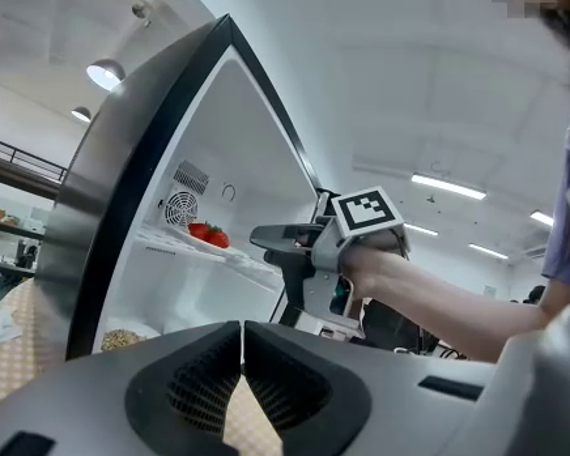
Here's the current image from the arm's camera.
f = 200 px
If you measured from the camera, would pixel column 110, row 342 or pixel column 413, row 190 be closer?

Closer: pixel column 110, row 342

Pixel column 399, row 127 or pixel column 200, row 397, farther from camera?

The more distant is pixel column 399, row 127.

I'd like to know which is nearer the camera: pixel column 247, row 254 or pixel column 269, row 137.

Pixel column 269, row 137 is closer to the camera.

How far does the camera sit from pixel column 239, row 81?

Its depth is about 7.0 inches.

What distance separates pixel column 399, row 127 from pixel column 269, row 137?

My estimate is 143.3 inches.

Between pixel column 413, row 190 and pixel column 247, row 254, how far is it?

About 195.5 inches, straight-line.

